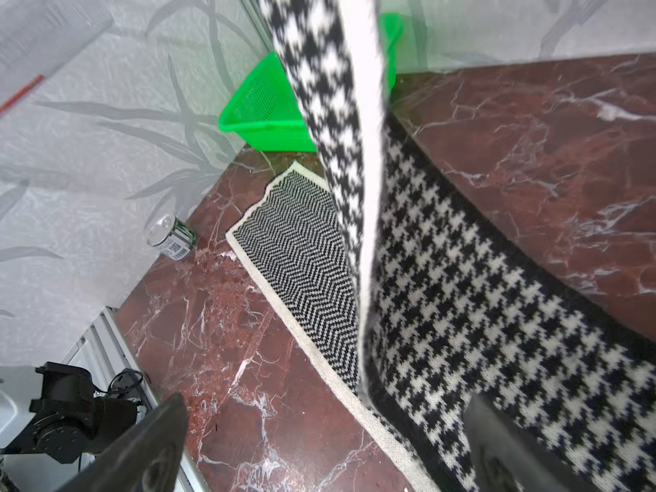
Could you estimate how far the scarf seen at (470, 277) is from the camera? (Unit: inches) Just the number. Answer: 12.1
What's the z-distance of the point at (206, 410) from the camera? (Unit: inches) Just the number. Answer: 14.9
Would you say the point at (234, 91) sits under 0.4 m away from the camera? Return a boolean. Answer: false
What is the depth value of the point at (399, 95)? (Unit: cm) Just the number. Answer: 53.5
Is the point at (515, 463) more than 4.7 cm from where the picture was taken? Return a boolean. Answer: true
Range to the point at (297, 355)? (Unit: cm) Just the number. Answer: 36.2
